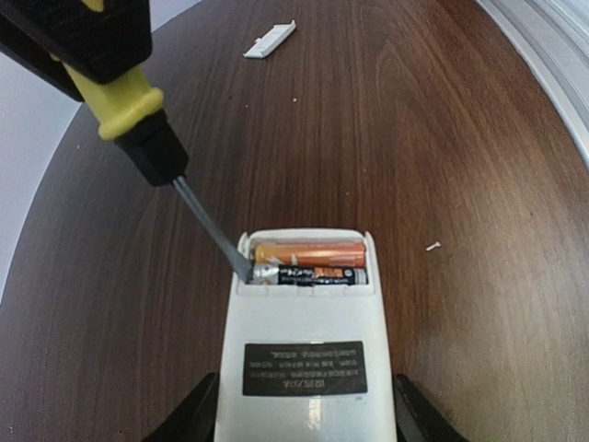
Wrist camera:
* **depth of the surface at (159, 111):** 6.5 centimeters
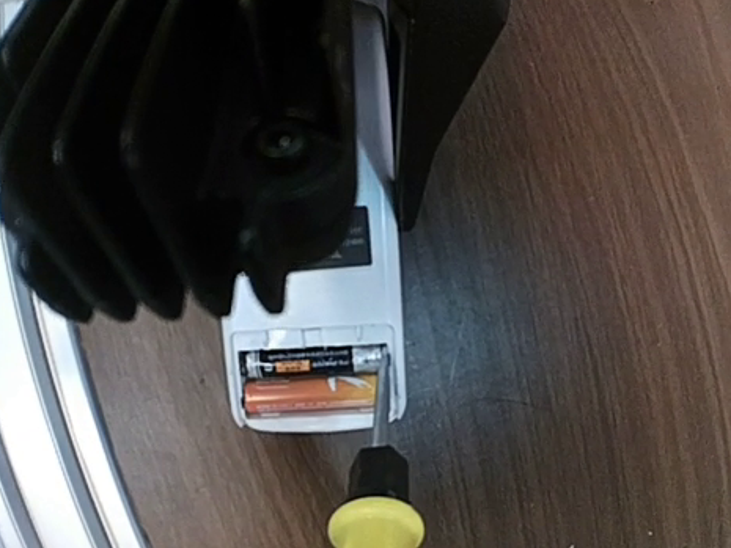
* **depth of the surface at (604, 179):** 19.5 centimeters
